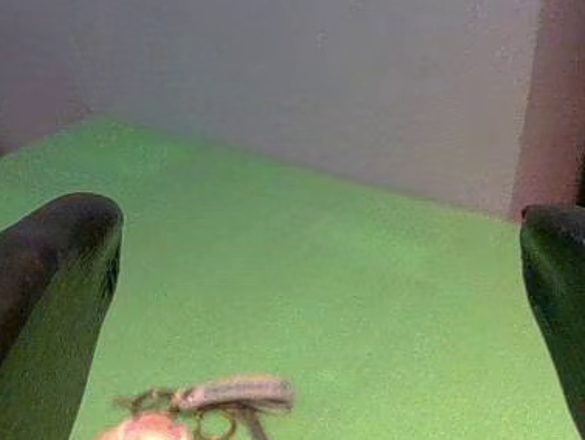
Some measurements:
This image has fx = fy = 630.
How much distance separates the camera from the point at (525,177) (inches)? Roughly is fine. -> Depth: 20in.
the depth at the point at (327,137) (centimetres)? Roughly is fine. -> About 56cm from the camera.
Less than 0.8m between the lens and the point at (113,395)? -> yes
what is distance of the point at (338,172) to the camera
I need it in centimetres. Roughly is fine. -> Close to 57cm.
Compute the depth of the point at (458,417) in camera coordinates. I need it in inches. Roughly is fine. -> The point at (458,417) sits about 14in away.
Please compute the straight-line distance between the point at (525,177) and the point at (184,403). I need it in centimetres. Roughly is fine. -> Somewhere around 32cm.
